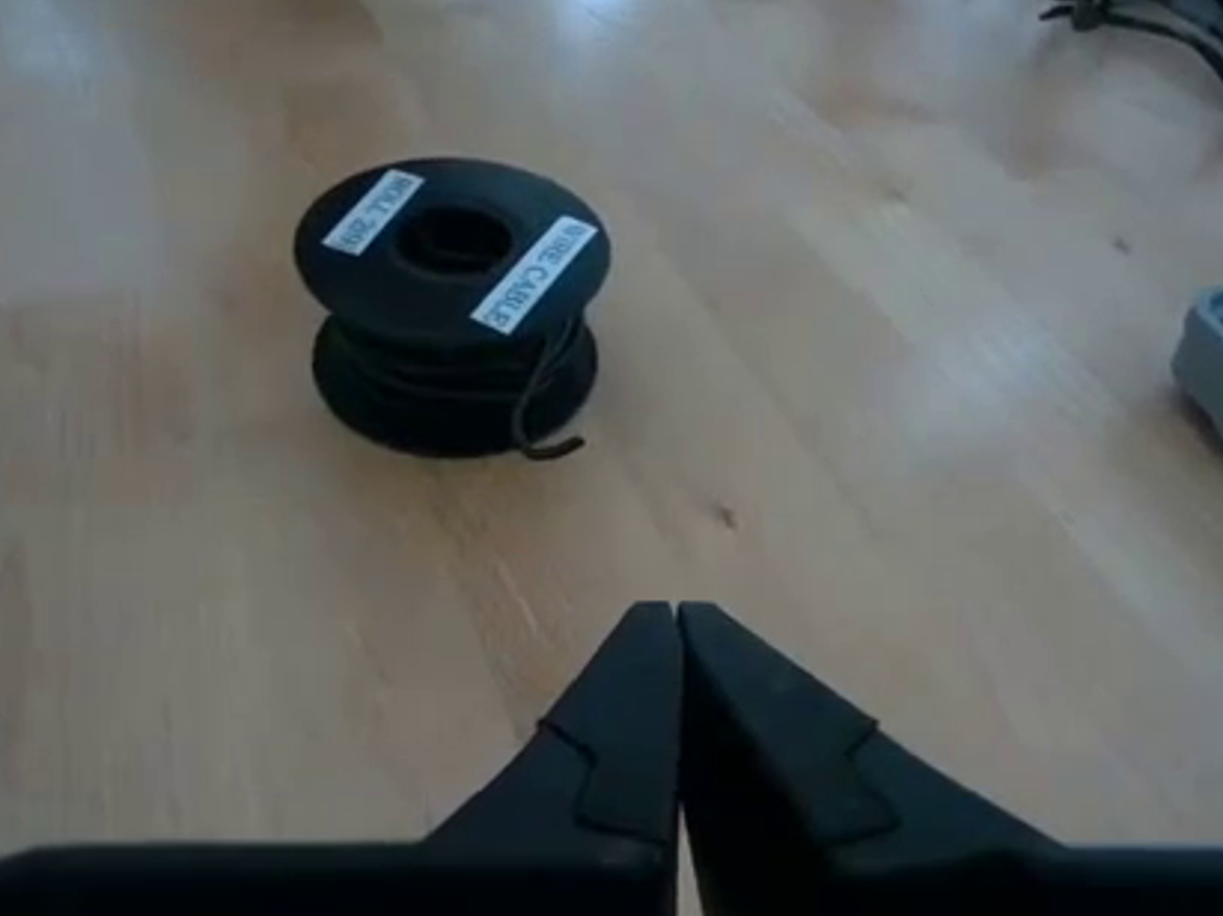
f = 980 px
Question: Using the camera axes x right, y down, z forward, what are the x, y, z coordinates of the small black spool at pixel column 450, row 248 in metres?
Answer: (-0.030, -0.050, 0.215)

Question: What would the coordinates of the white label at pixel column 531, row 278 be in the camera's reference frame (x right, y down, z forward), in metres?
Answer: (-0.011, -0.041, 0.203)

